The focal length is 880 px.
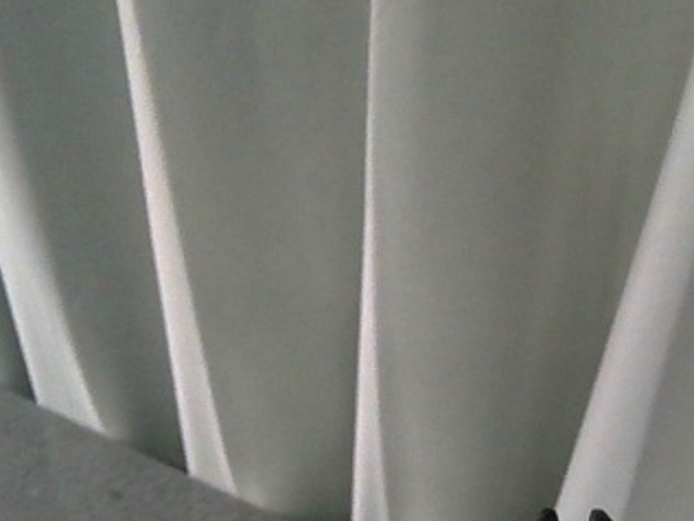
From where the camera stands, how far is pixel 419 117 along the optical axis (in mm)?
377

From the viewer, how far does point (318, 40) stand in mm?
419

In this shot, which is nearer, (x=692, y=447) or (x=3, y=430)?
(x=692, y=447)

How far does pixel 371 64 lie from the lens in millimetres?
366

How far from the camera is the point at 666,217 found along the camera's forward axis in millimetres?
316

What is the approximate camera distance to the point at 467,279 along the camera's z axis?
16.40 inches

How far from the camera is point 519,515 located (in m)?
0.492

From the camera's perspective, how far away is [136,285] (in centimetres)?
58.6

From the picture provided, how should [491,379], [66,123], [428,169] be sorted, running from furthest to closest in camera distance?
[66,123] → [491,379] → [428,169]

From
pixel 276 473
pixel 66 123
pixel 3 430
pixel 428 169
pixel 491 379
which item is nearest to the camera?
pixel 428 169

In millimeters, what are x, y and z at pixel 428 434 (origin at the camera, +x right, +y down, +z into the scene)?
(44, 94, 464)

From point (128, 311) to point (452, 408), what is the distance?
0.249m

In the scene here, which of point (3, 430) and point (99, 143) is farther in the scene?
point (3, 430)

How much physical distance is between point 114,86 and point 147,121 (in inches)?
2.45

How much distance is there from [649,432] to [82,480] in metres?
0.410

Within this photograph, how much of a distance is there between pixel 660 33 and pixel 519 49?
0.058 meters

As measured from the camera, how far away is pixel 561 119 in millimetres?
385

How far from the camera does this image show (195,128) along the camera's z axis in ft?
1.497

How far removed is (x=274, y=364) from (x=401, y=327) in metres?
0.125

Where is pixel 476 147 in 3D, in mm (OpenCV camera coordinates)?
(57, -49, 386)

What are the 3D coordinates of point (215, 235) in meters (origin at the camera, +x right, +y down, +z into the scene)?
(-0.069, -0.013, 0.488)

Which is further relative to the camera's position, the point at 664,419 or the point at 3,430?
the point at 3,430

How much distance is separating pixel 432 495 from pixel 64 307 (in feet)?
0.926
